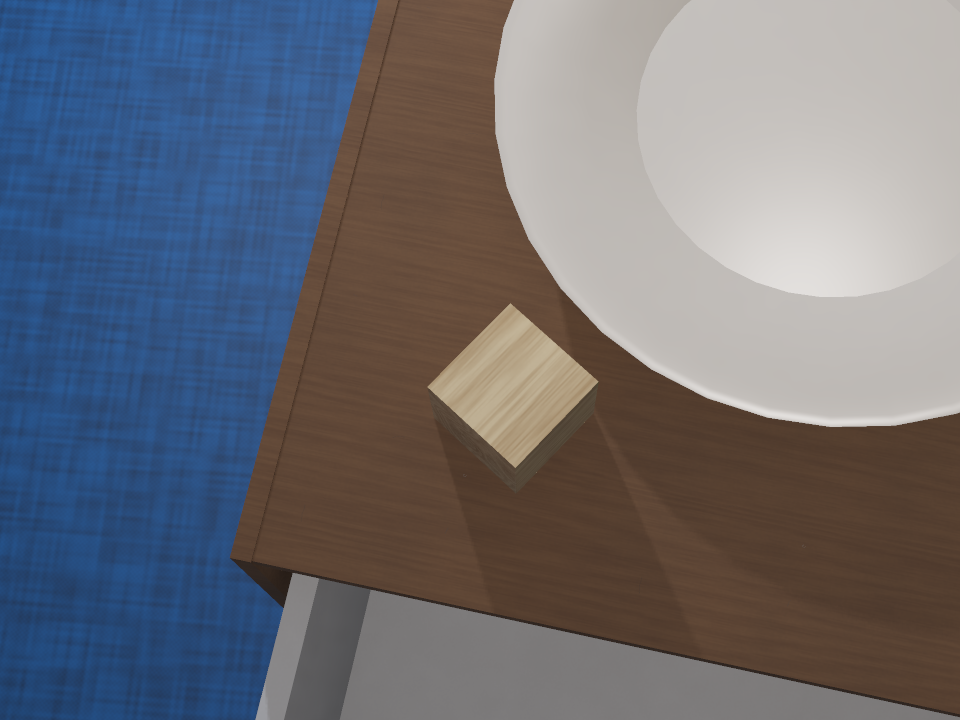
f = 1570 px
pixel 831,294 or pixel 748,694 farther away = pixel 748,694
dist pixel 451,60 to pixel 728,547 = 6.5 inches
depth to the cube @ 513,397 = 15.9 inches
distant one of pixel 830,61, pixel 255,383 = pixel 255,383
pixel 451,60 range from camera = 18.3 inches
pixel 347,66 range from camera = 32.8 inches
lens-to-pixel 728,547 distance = 16.6 inches
